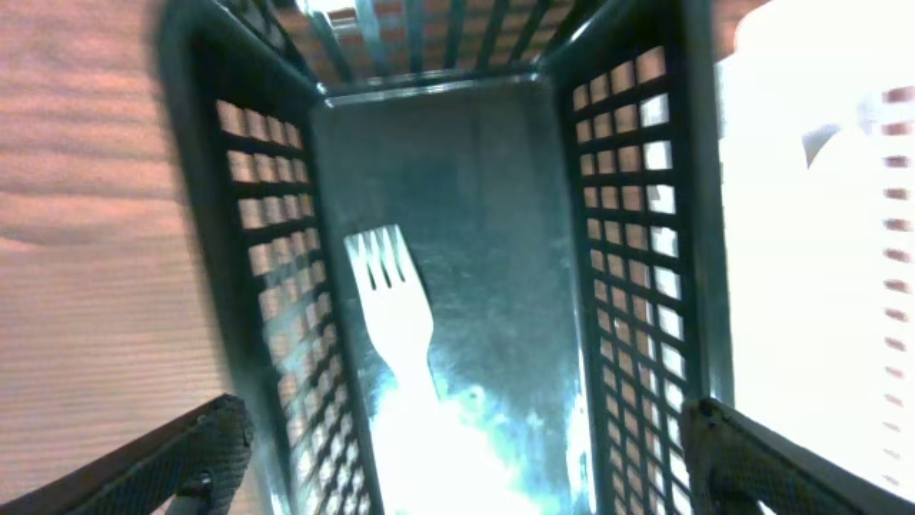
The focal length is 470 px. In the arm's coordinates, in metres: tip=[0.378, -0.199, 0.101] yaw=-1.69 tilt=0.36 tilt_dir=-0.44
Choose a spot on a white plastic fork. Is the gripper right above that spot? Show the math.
White plastic fork: pixel (392, 293)
Going straight down, the gripper lands at: (430, 308)
Gap right in the image: about -0.016 m
Gap up in the image: about 0.006 m
Image right, in the arm's axes = (cos(yaw), sin(yaw)) = (cos(-1.69), sin(-1.69)) = (-0.119, -0.993)
Image up, in the arm's axes = (-sin(yaw), cos(yaw)) = (0.993, -0.119)
Move = gap right * image right + gap up * image up = -0.016 * (-0.119, -0.993) + 0.006 * (0.993, -0.119) = (0.008, 0.015) m
New position = tip + move = (0.378, -0.199) + (0.008, 0.015) = (0.386, -0.184) m
Length of the move = sqrt(0.008^2 + 0.015^2) = 0.017 m
Lined up (within 0.02 m)? 0.017 < 0.02, so yes
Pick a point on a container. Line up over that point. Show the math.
Container: pixel (519, 142)
Going straight down, the gripper lands at: (430, 308)
Gap right in the image: about 0.038 m
Gap up in the image: about 0.070 m
Image right, in the arm's axes = (cos(yaw), sin(yaw)) = (cos(-1.69), sin(-1.69)) = (-0.119, -0.993)
Image up, in the arm's axes = (-sin(yaw), cos(yaw)) = (0.993, -0.119)
Move = gap right * image right + gap up * image up = 0.038 * (-0.119, -0.993) + 0.070 * (0.993, -0.119) = (0.065, -0.046) m
New position = tip + move = (0.378, -0.199) + (0.065, -0.046) = (0.443, -0.245) m
Length of the move = sqrt(0.065^2 + (-0.046)^2) = 0.080 m
Lined up to begin with (within 0.02 m)? 0.080 >= 0.02, so no
